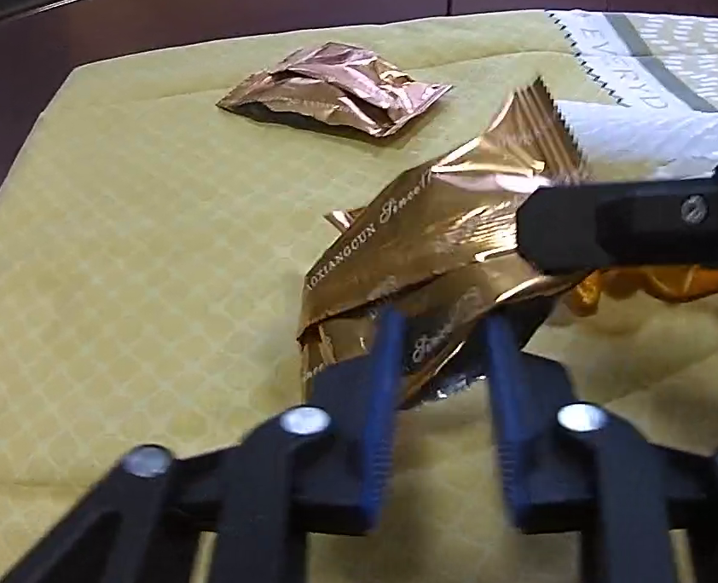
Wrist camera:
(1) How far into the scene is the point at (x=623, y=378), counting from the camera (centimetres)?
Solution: Its depth is about 15.9 cm.
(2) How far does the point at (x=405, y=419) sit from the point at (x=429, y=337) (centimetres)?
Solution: The distance is about 4.3 cm.
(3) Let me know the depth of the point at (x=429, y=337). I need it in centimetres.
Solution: Around 12.2 cm.
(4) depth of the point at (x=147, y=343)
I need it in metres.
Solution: I'd say 0.174 m.
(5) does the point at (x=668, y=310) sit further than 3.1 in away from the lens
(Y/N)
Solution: Y.
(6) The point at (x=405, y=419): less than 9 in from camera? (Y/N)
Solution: Y.
